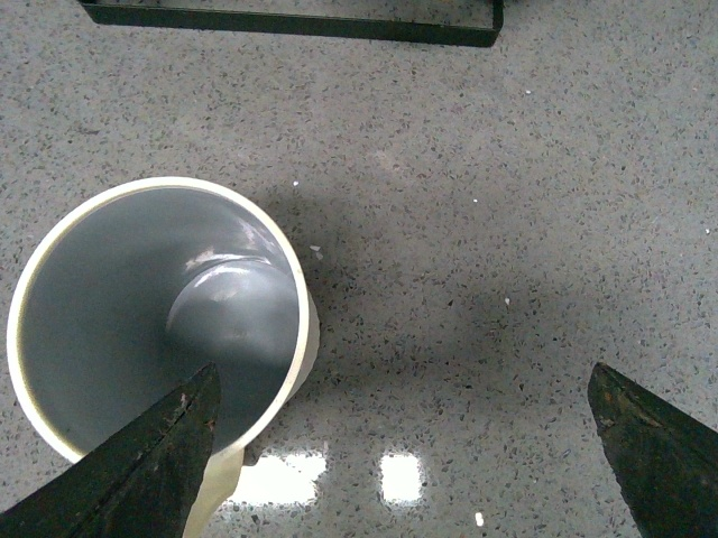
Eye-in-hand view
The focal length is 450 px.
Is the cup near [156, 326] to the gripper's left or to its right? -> Confirmed: left.
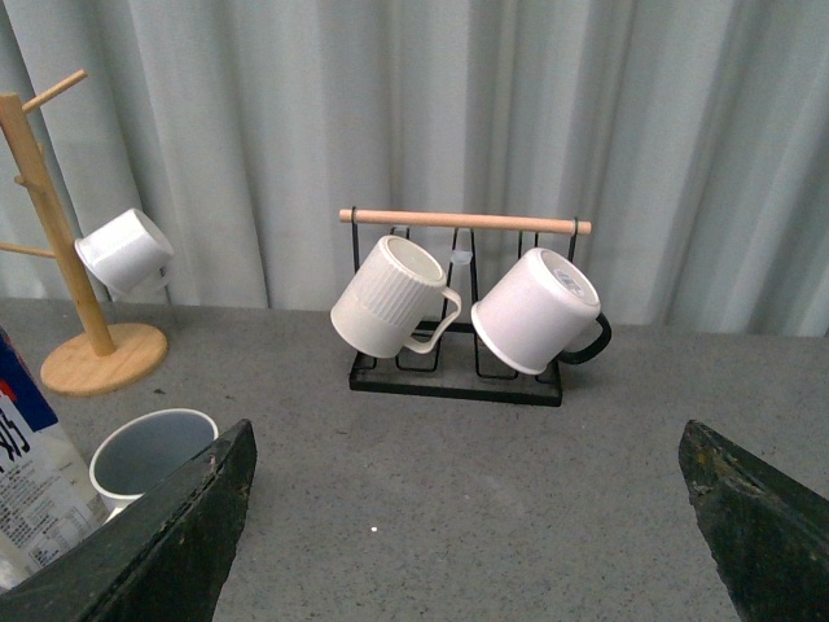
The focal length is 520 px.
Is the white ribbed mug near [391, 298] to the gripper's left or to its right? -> Confirmed: left.
